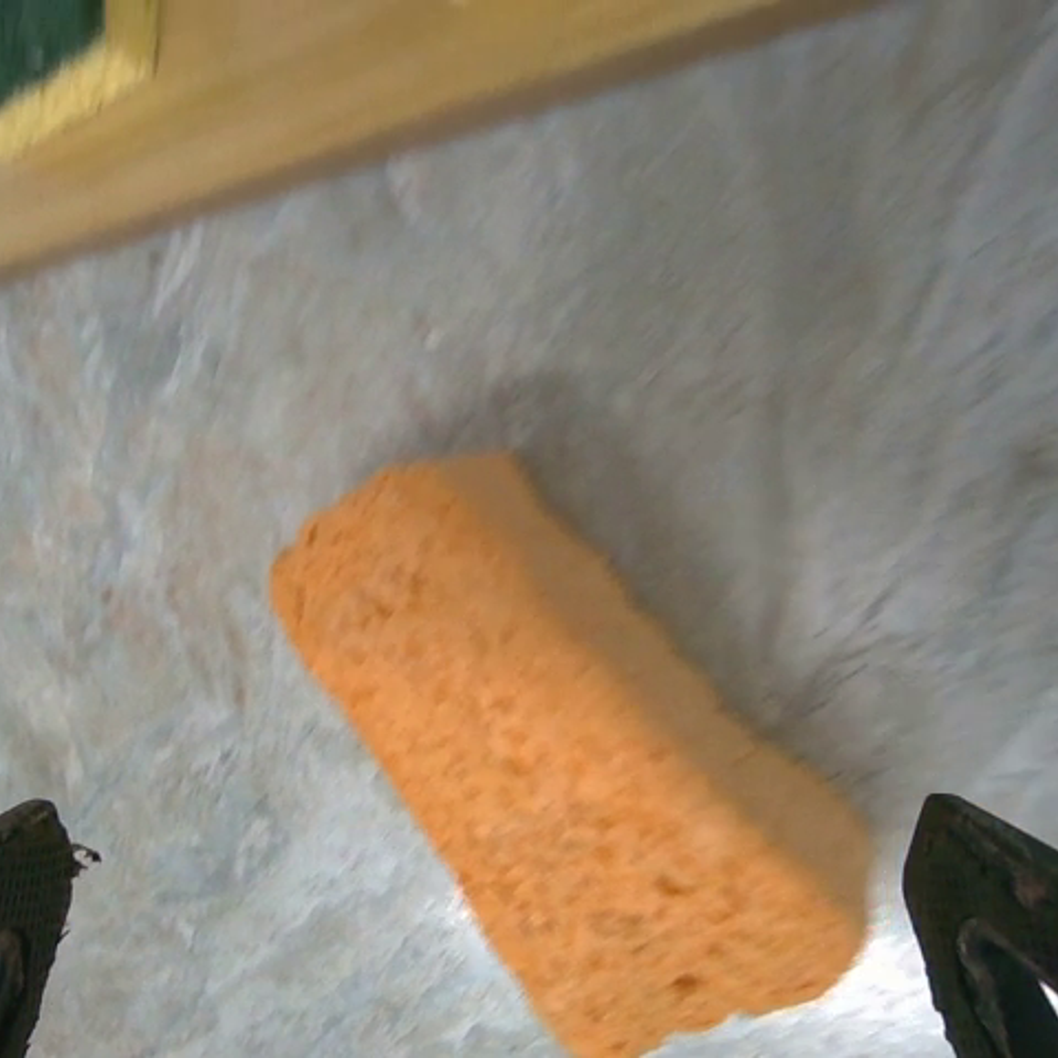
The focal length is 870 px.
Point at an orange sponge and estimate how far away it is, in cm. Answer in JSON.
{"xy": [655, 869], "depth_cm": 13.4}
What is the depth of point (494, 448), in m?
0.180
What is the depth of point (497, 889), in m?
0.148
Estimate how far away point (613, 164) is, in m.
0.166
